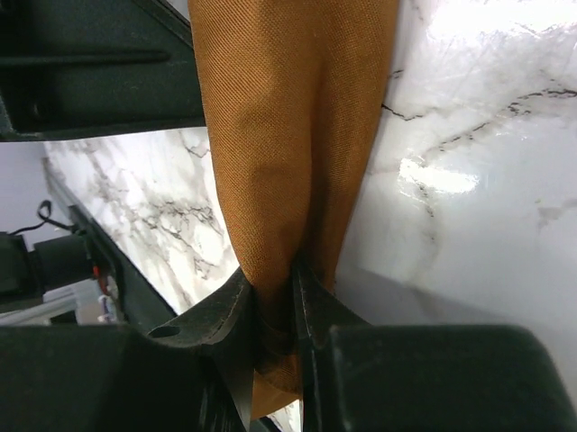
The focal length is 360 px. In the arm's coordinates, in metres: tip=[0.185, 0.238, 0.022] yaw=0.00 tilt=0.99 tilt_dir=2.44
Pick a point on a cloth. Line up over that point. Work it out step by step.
Cloth: at (293, 71)
Going straight down, the gripper lands at: (296, 257)
Offset right in the image ≈ 0.032 m
Offset up in the image ≈ 0.073 m
Image right, in the arm's axes = (cos(yaw), sin(yaw)) = (cos(0.00), sin(0.00)) = (1.000, 0.000)
Image up, in the arm's axes = (-sin(yaw), cos(yaw)) = (0.000, 1.000)
Move = offset right * image right + offset up * image up = 0.032 * (1.000, 0.000) + 0.073 * (0.000, 1.000) = (0.032, 0.073) m
Goal = tip + move = (0.185, 0.238) + (0.032, 0.073) = (0.217, 0.311) m
Length of the move = sqrt(0.032^2 + 0.073^2) = 0.080 m
Lined up to begin with (within 0.02 m)? 0.080 >= 0.02, so no
